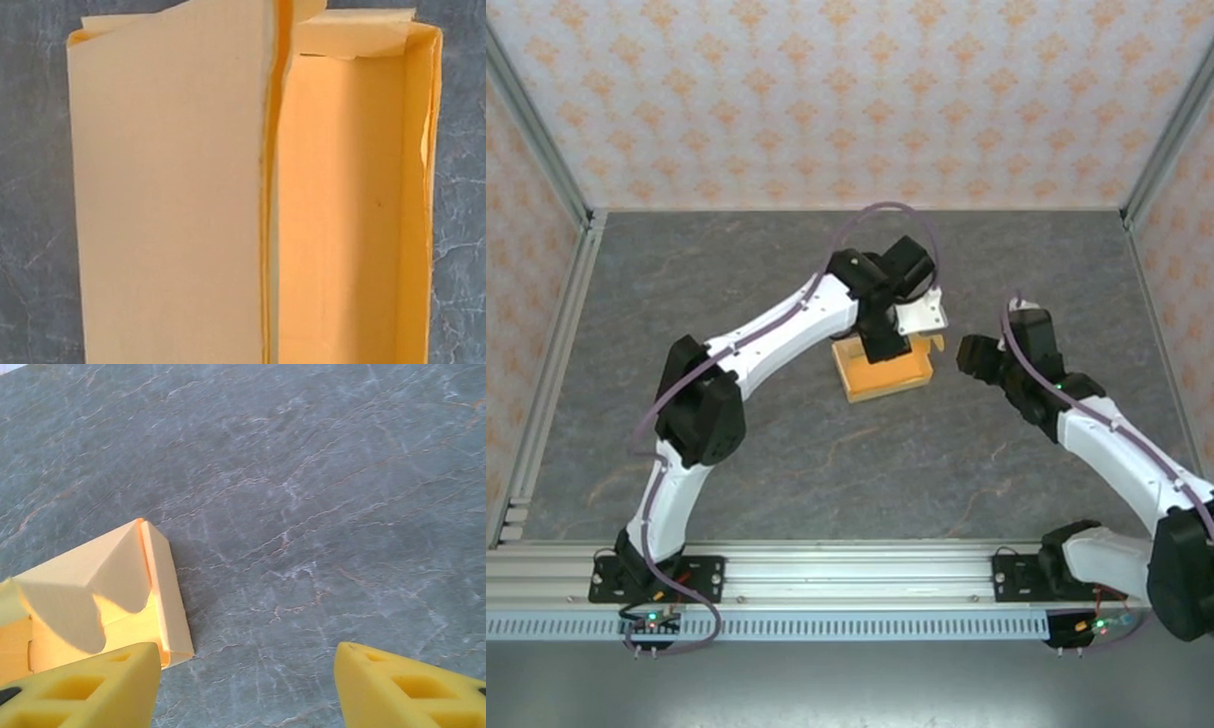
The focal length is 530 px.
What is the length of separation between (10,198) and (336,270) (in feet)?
0.461

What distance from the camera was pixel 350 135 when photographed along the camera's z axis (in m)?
0.186

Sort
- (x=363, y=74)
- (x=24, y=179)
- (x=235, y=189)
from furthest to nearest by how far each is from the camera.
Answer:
(x=24, y=179), (x=363, y=74), (x=235, y=189)

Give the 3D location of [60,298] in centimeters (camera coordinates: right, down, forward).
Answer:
(-8.0, 5.1, 23.2)

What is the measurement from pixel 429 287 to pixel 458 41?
8.8 centimetres

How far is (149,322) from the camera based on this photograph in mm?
157

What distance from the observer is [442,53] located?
18.3cm

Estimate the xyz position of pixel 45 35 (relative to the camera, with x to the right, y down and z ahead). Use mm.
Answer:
(-78, -58, 214)

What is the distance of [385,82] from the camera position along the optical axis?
0.592ft

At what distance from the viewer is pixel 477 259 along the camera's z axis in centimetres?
19.1

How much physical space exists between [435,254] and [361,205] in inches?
1.35

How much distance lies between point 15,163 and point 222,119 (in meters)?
0.129

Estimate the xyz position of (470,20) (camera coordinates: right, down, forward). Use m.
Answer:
(0.078, -0.055, 0.179)

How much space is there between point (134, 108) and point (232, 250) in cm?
5.2

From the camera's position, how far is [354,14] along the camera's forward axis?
15.0 centimetres

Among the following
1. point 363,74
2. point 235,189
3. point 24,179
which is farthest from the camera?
point 24,179

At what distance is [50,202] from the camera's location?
22.5 cm

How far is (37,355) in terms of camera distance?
0.240 meters

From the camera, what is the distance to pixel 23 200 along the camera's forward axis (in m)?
0.228

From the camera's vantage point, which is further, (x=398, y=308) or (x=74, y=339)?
(x=74, y=339)

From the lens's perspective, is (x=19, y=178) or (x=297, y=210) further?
(x=19, y=178)

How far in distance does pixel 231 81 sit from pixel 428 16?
0.090 metres

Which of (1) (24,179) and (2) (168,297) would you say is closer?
(2) (168,297)
